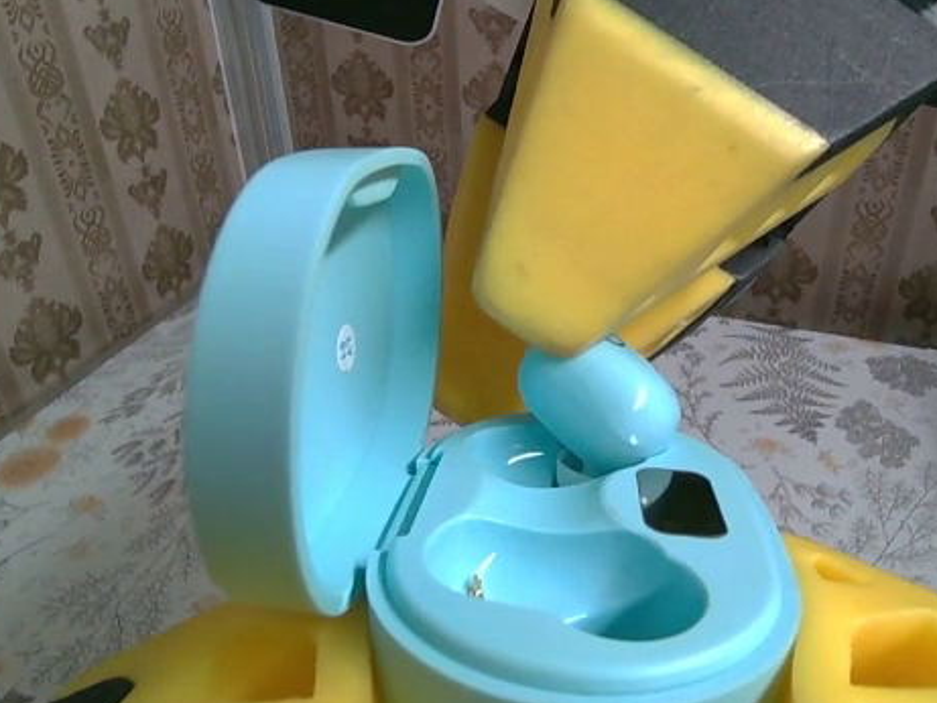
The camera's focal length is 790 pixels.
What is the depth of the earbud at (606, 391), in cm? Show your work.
Real size ~ 1.4 cm
Edges: (553, 435), (645, 359)
Apparent size = sqrt((645 - 553)**2 + (435 - 359)**2) = 119 px
Distance = focal length * real size / apparent size = 790 * 1.4 / 119 = 9.3 cm
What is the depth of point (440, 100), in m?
0.765
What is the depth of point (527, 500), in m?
0.081
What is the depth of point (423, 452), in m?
0.094
